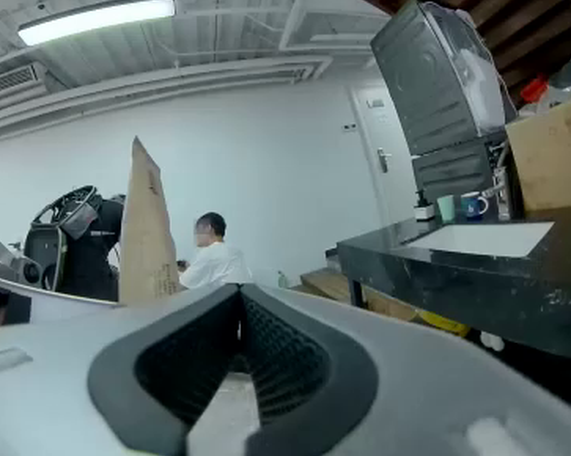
What's the length of the vector from pixel (156, 123) to pixel (411, 136) (m)? Reply in plain English.
I get 2.48 meters.
Which is the closer of the two, pixel (309, 114) or pixel (411, 136)? Reply in plain English.
Closer: pixel (411, 136)
Pixel (103, 96) vs pixel (357, 173), which is nearer the lens? Reply in plain English.
It's pixel (103, 96).
